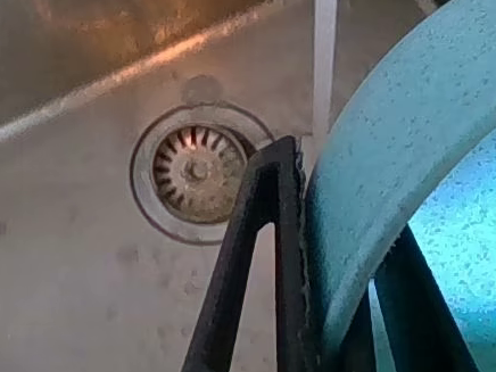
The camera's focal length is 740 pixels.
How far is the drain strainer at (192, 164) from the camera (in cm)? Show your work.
Actual size ≈ 11.2 cm
Opposite edges: (159, 229), (223, 104)
Apparent size = √((223 − 159)² + (229 − 104)²) = 140 px
Depth = focal length × actual size / apparent size = 740 × 11.2 / 140 = 59.2 cm
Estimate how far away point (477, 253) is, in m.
0.154
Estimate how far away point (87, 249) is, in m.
0.543
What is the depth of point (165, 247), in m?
0.547
